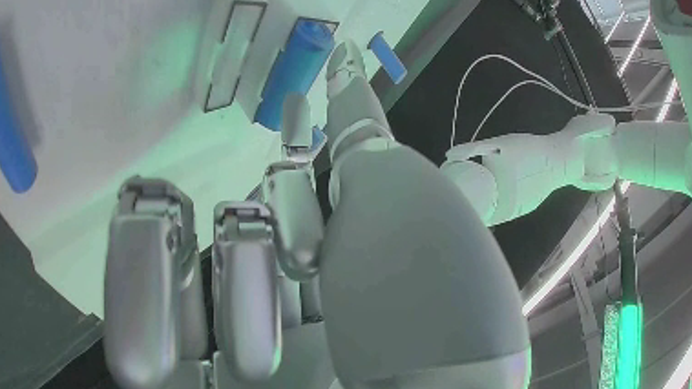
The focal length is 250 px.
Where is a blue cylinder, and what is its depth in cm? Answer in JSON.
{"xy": [311, 42], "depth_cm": 12.1}
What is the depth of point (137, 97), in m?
0.089
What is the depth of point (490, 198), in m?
0.313
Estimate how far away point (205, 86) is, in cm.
11.1
